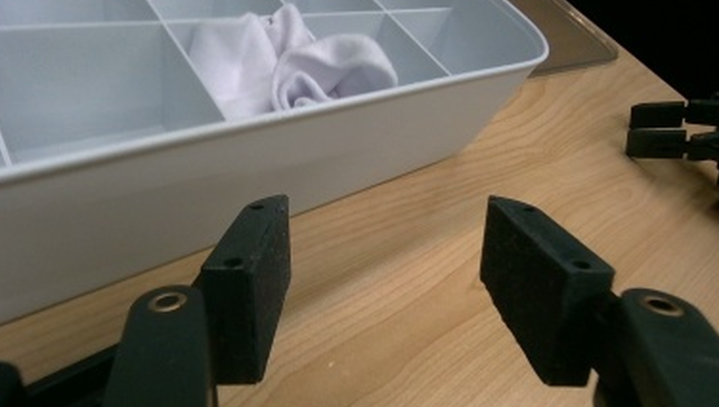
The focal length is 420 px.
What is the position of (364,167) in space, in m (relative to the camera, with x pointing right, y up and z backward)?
(0.002, 0.020, -0.230)

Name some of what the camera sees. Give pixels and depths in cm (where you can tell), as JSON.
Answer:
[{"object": "white divided tray", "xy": [230, 167], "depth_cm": 16.0}, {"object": "crumpled white cloth", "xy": [297, 62]}]

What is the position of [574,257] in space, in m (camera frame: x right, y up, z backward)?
(0.039, -0.010, -0.076)

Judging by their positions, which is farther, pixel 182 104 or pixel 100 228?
pixel 182 104

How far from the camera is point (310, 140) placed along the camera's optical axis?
0.575 feet

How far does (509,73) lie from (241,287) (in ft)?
0.681

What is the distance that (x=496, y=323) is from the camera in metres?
0.236

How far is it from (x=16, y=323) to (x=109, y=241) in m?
0.051

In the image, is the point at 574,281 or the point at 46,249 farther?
the point at 46,249

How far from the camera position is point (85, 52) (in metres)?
0.188

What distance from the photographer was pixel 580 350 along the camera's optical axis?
76 millimetres

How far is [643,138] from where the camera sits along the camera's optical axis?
0.385m

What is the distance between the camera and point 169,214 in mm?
164

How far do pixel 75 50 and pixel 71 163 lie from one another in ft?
0.333

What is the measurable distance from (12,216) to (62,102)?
10.3 centimetres

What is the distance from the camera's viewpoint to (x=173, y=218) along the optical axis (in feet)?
0.551

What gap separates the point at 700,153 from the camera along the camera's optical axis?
1.191 ft
